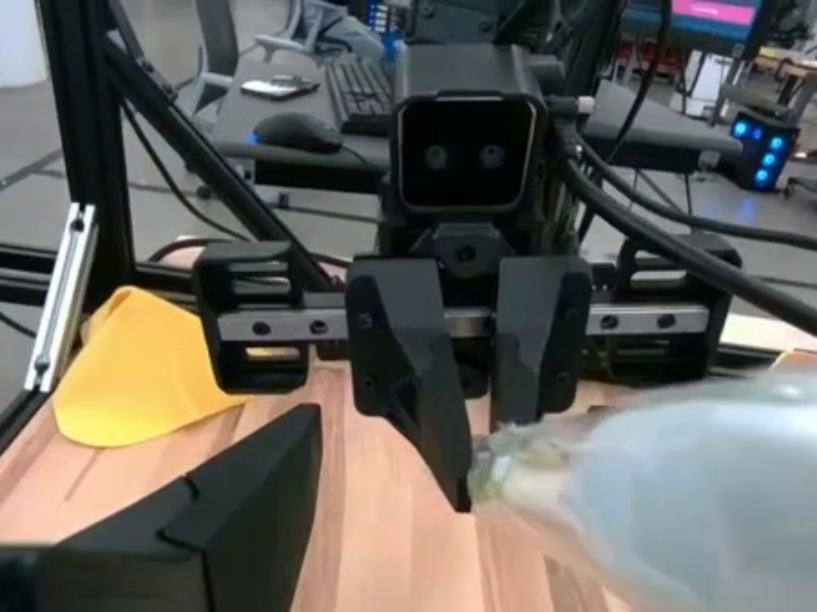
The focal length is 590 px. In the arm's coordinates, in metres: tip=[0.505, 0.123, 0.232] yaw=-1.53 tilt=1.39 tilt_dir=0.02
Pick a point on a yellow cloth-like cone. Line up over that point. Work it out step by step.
Yellow cloth-like cone: at (138, 390)
Spot straight below the gripper: below the image
Offset right in the image ≈ -0.173 m
Offset up in the image ≈ 0.255 m
Image right, in the arm's axes = (cos(yaw), sin(yaw)) = (cos(-1.53), sin(-1.53)) = (0.041, -0.999)
Image up, in the arm's axes = (-sin(yaw), cos(yaw)) = (0.999, 0.041)
Move = offset right × image right + offset up × image up = -0.173 × (0.041, -0.999) + 0.255 × (0.999, 0.041) = (0.248, 0.183) m
Goal = tip + move = (0.505, 0.123) + (0.248, 0.183) = (0.753, 0.306) m
Distance to move = √(0.248² + 0.183²) = 0.308 m
Lined up before the move (within 0.02 m)? 0.308 ≥ 0.02, so no
